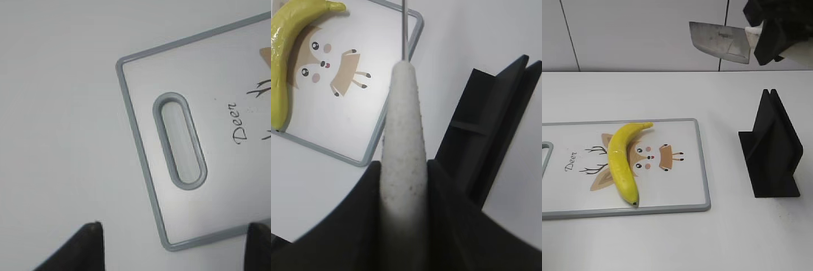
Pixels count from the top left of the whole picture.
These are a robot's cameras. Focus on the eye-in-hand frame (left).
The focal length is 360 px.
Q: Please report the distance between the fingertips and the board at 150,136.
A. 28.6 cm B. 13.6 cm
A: A.
